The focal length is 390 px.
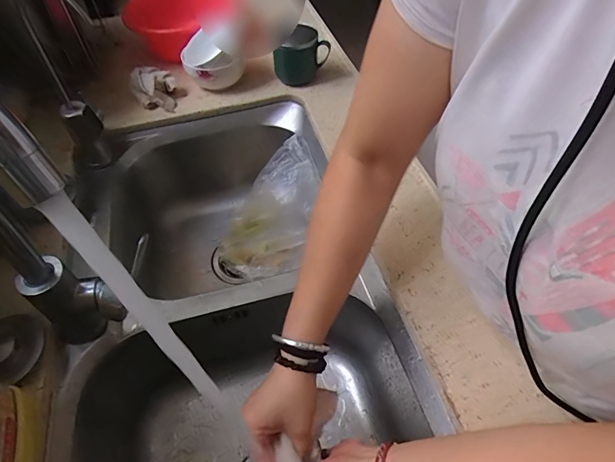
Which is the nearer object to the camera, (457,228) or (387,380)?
(457,228)

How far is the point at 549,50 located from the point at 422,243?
1.069 ft

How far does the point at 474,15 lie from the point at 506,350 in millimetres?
323

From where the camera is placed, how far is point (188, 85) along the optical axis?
2.324ft

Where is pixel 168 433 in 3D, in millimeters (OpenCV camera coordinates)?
(-205, 297, 571)

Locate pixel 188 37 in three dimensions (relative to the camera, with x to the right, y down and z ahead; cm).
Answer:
(-22.0, -35.6, 72.0)

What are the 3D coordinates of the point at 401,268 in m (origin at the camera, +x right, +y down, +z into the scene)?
(0.110, 0.044, 0.474)

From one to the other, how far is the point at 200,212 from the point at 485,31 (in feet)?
2.124

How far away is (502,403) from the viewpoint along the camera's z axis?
381 mm

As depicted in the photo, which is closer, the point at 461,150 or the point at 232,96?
the point at 461,150

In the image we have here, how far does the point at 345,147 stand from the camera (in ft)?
1.177

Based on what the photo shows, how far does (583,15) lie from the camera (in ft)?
0.569

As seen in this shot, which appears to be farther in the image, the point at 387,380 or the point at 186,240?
the point at 186,240

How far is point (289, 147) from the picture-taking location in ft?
2.108

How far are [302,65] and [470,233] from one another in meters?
0.528

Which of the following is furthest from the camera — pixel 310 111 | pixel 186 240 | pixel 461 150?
pixel 186 240

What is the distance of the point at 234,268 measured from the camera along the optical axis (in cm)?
70.6

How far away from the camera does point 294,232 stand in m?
0.587

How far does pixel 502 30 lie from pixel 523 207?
9.4 cm

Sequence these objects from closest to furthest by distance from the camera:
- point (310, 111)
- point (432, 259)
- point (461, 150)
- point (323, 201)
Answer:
1. point (461, 150)
2. point (323, 201)
3. point (432, 259)
4. point (310, 111)

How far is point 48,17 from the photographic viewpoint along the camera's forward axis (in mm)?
573

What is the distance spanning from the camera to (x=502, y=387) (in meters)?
0.390

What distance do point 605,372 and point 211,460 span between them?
20.27 inches
